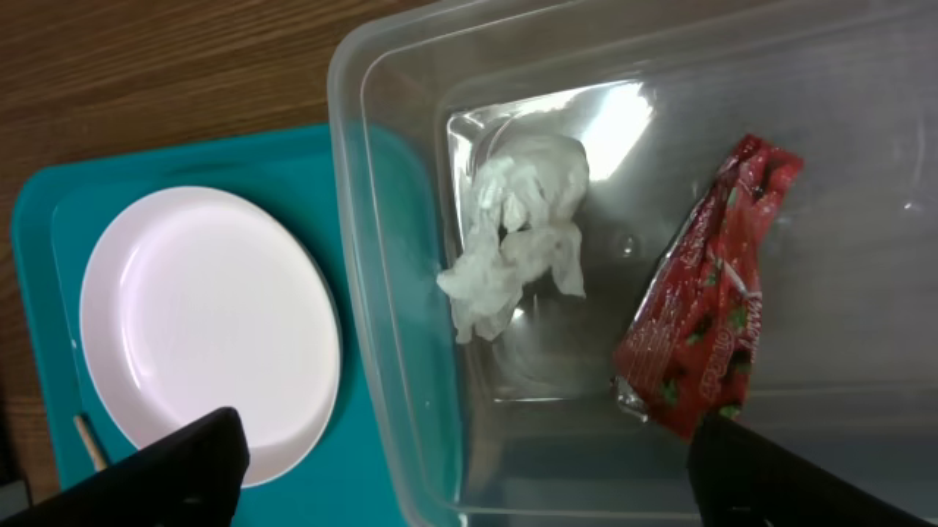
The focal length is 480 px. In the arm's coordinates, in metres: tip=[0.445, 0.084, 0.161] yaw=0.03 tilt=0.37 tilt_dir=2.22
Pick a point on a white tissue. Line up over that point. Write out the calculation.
White tissue: pixel (532, 180)
Where the gripper would land: (533, 290)
Offset right in the image ~ 0.003 m
Offset up in the image ~ 0.054 m
Image right, in the arm's axes = (cos(yaw), sin(yaw)) = (cos(0.03), sin(0.03)) = (1.000, 0.030)
Image up, in the arm's axes = (-sin(yaw), cos(yaw)) = (-0.030, 1.000)
Move = offset right * image right + offset up * image up = 0.003 * (1.000, 0.030) + 0.054 * (-0.030, 1.000) = (0.001, 0.054) m
Goal = tip + move = (0.445, 0.084) + (0.001, 0.054) = (0.446, 0.138) m
Length of the move = sqrt(0.001**2 + 0.054**2) = 0.054 m
Lined up to begin with (within 0.02 m)? 0.054 >= 0.02, so no
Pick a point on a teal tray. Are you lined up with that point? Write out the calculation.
Teal tray: pixel (271, 167)
Where the gripper would land: (533, 290)
Offset right in the image ~ -0.156 m
Offset up in the image ~ 0.066 m
Image right, in the arm's axes = (cos(yaw), sin(yaw)) = (cos(0.03), sin(0.03)) = (1.000, 0.030)
Image up, in the arm's axes = (-sin(yaw), cos(yaw)) = (-0.030, 1.000)
Move = offset right * image right + offset up * image up = -0.156 * (1.000, 0.030) + 0.066 * (-0.030, 1.000) = (-0.158, 0.061) m
Goal = tip + move = (0.445, 0.084) + (-0.158, 0.061) = (0.287, 0.145) m
Length of the move = sqrt((-0.158)**2 + 0.061**2) = 0.169 m
Lined up (within 0.02 m)? 0.169 >= 0.02, so no
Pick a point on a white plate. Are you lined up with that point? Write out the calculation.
White plate: pixel (210, 327)
Where the gripper would land: (533, 290)
Offset right in the image ~ -0.203 m
Offset up in the image ~ -0.034 m
Image right, in the arm's axes = (cos(yaw), sin(yaw)) = (cos(0.03), sin(0.03)) = (1.000, 0.030)
Image up, in the arm's axes = (-sin(yaw), cos(yaw)) = (-0.030, 1.000)
Move = offset right * image right + offset up * image up = -0.203 * (1.000, 0.030) + (-0.034) * (-0.030, 1.000) = (-0.202, -0.040) m
Goal = tip + move = (0.445, 0.084) + (-0.202, -0.040) = (0.243, 0.044) m
Length of the move = sqrt((-0.202)**2 + (-0.040)**2) = 0.206 m
Lined up (within 0.02 m)? 0.206 >= 0.02, so no
